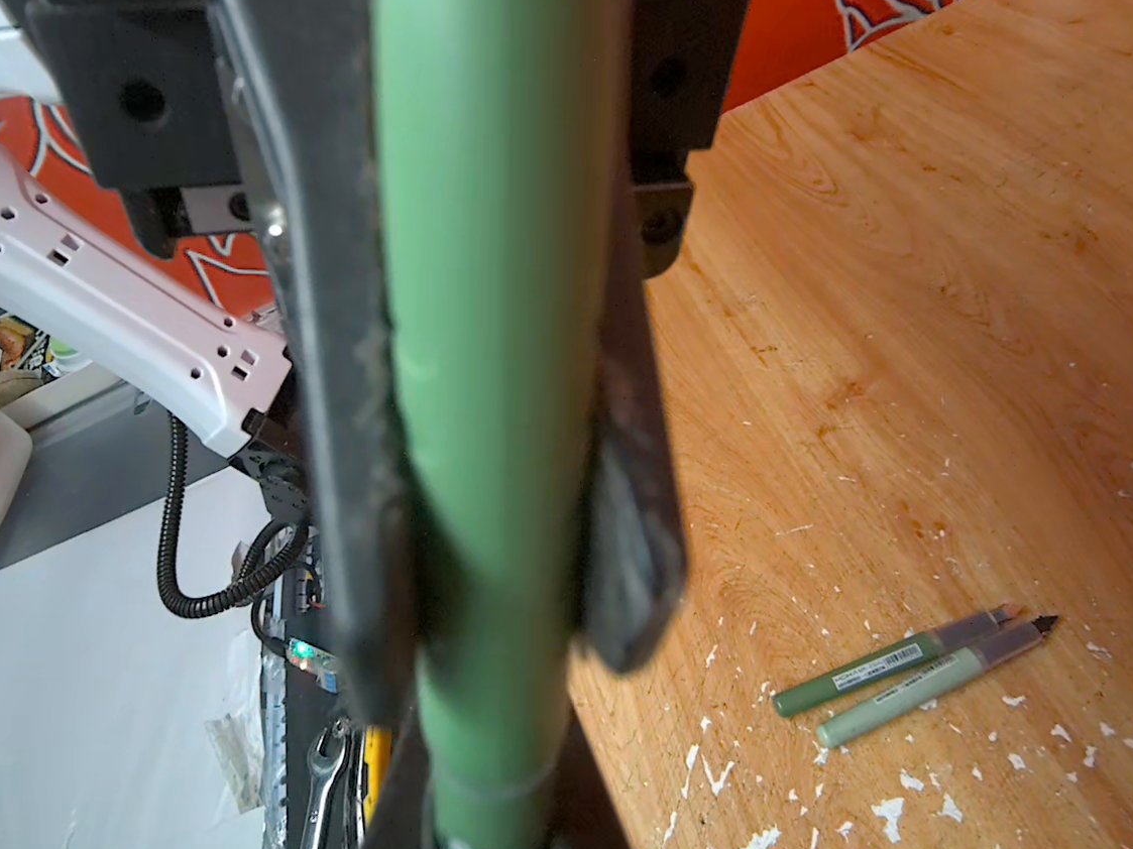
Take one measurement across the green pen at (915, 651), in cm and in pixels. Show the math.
Actual span ≈ 12.1 cm
Opposite edges: (776, 710), (1012, 610)
Span in the image = √((1012 − 776)² + (710 − 610)²) = 256 px
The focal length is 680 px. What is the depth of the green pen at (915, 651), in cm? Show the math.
Depth = focal length × actual span / span in the image = 680 × 12.1 / 256 = 32.1 cm
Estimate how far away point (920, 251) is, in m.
0.484
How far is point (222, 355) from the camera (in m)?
0.381
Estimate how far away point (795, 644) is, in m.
0.357
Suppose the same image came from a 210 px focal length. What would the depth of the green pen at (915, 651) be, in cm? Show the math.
Depth = focal length × actual span / span in the image = 210 × 12.1 / 256 = 9.9 cm
